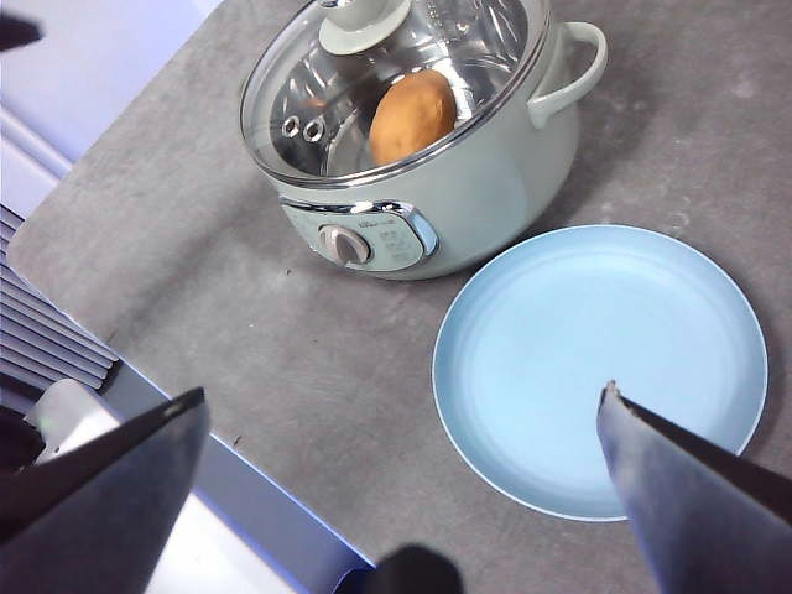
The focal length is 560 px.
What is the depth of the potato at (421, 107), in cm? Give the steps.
Actual size: about 7.0 cm
Edges: (370, 132), (451, 94)
Size in pixels = sqrt((451 - 370)^2 + (132 - 94)^2) = 89 px
Depth = focal length * actual size / size in pixels = 560 * 7.0 / 89 = 44.0 cm
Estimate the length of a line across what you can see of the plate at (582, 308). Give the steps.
Actual size: about 20.2 cm
Edges: (455, 447), (736, 286)
Size in pixels = sqrt((736 - 455)^2 + (447 - 286)^2) = 324 px
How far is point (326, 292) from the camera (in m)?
0.494
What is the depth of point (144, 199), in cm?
67.5
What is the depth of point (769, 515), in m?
0.081
